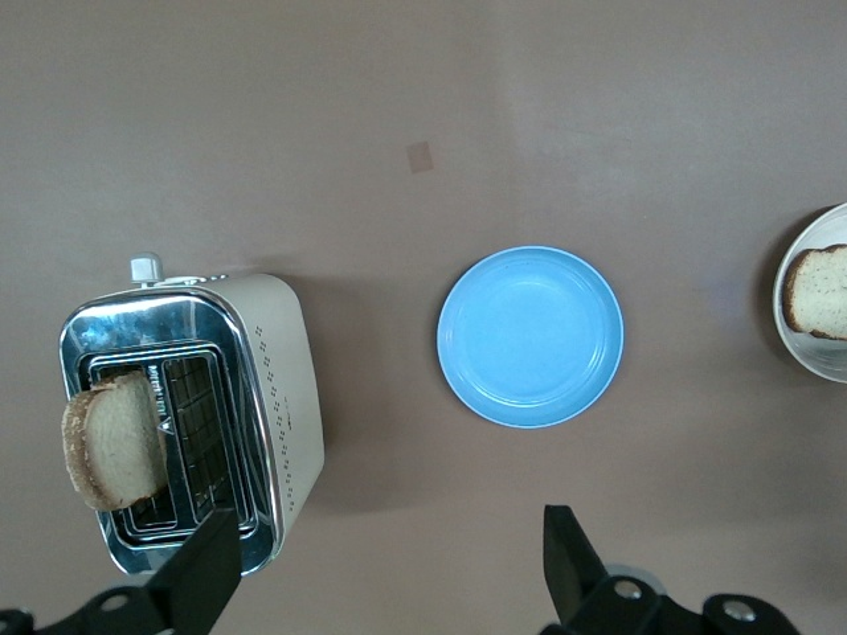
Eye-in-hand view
Name the smaller of the two real objects: the bread slice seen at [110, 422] or the blue plate seen at [531, 324].
The bread slice.
Toward the bread slice: does the blue plate seen at [531, 324] go closer to the camera or farther from the camera?
Closer.
Someone wants to drag the toaster to the blue plate seen at [531, 324]. Do they drag it right or left in the picture?
Right.
Vertically in the image, from the bread slice to the blue plate seen at [531, 324]: up or down?
Up.
To bring the blue plate seen at [531, 324] to the bread slice, is the motion to the right or to the left in the image?
Left.
